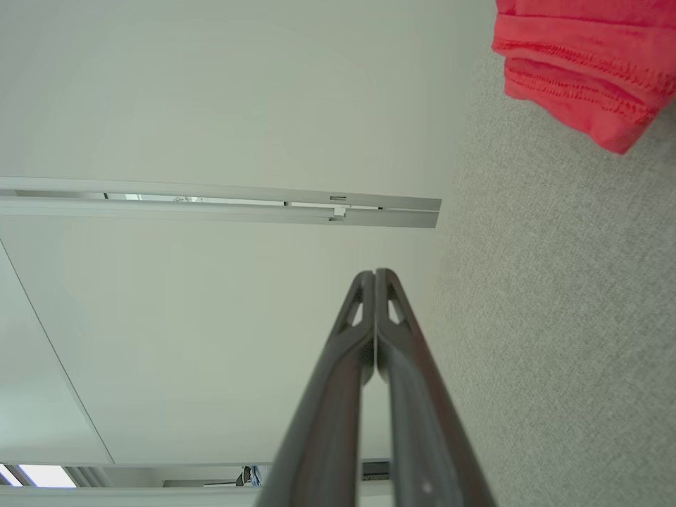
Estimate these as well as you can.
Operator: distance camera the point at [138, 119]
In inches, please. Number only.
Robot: 27.6
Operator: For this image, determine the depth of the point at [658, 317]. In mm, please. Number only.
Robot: 130
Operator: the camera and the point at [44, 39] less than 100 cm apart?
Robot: Yes
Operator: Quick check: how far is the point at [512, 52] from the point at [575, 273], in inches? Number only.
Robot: 4.9
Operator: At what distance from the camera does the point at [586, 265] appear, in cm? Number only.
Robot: 16.9
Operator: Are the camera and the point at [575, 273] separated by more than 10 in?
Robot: No
